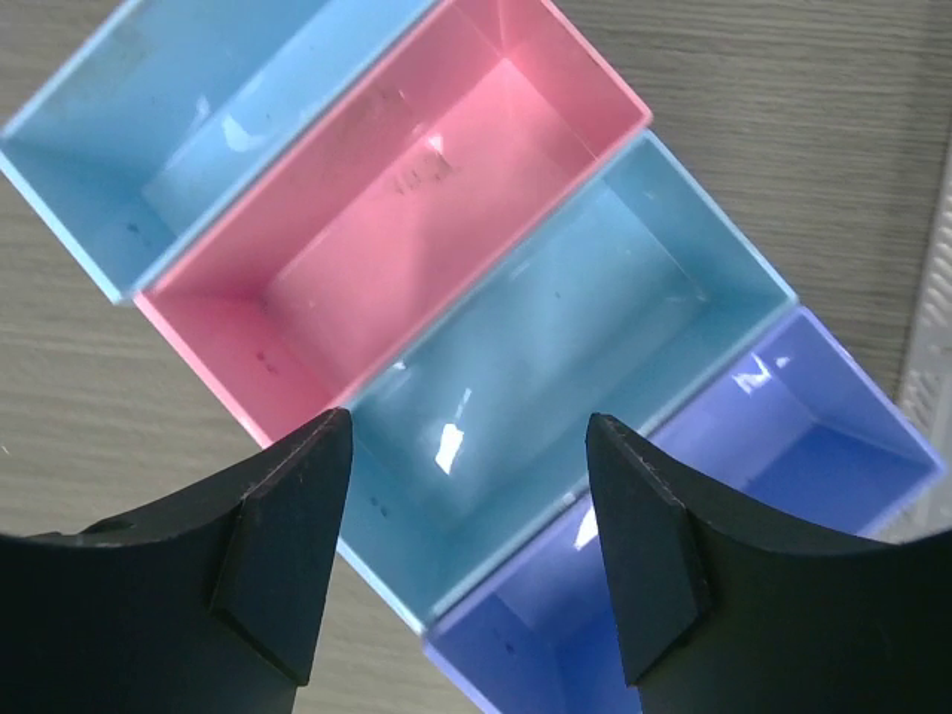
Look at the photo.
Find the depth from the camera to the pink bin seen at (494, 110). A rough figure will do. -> 26 cm
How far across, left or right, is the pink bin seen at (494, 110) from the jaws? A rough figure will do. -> 1 cm to the right
